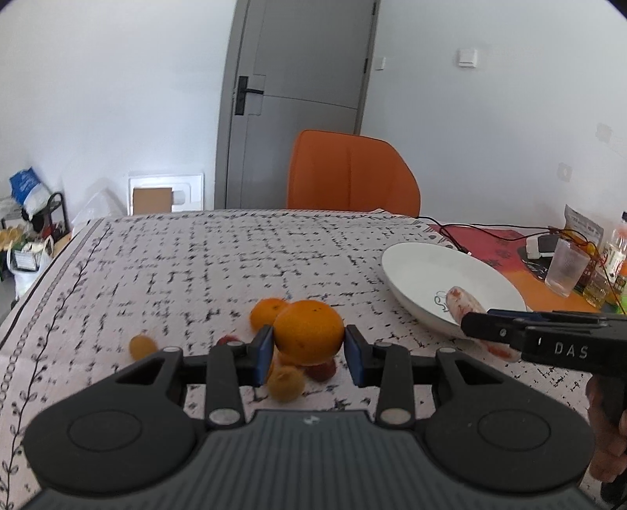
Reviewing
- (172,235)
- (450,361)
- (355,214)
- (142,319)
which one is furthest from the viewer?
(355,214)

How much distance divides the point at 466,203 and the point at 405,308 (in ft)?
3.01

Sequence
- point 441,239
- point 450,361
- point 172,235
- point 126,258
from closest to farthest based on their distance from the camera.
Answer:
1. point 450,361
2. point 126,258
3. point 172,235
4. point 441,239

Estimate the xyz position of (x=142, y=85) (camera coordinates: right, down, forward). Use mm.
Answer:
(-927, -971, 1182)

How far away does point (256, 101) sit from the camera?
1.45 meters

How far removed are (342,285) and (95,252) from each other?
0.35 m

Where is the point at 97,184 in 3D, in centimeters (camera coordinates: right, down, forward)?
(-126.4, -46.2, 134.1)

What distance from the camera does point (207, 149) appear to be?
150.6cm

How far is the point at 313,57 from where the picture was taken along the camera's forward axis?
4.614 ft

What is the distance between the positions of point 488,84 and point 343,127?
1.02 metres

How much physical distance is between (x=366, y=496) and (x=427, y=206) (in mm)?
1355

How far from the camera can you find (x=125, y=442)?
43mm

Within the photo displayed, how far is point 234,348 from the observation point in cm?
10.0

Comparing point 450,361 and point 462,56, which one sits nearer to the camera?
point 450,361

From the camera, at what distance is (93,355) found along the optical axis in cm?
18.9

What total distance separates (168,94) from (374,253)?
59.51 inches

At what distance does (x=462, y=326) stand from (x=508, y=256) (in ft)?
1.74

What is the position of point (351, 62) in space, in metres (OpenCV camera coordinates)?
(0.251, -1.238, 1.486)

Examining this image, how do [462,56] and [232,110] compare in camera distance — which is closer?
[462,56]

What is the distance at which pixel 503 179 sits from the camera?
2.764 ft

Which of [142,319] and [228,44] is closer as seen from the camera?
[142,319]

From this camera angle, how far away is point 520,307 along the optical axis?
29.5 centimetres

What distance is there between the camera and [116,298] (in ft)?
0.85
